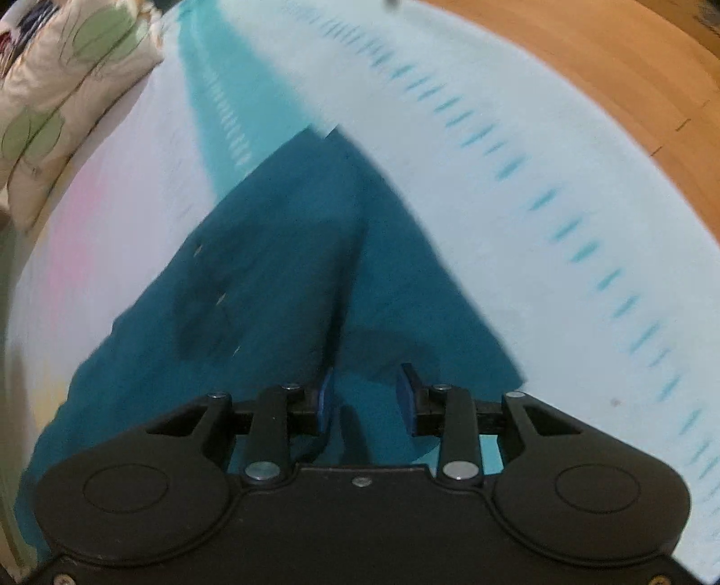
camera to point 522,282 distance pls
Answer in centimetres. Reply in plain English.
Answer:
The distance from the camera to point 522,282 is 17.3 centimetres.
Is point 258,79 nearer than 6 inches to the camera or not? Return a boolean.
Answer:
False
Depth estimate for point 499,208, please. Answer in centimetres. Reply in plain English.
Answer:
Point 499,208 has a depth from the camera of 18.7 centimetres.
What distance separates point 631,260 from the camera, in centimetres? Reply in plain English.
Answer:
Measured from the camera, point 631,260 is 15.5 centimetres away.
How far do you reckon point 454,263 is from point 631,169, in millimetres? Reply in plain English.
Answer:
Point 454,263 and point 631,169 sit about 150 millimetres from each other.
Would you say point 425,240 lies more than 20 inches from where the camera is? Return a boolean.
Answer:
False
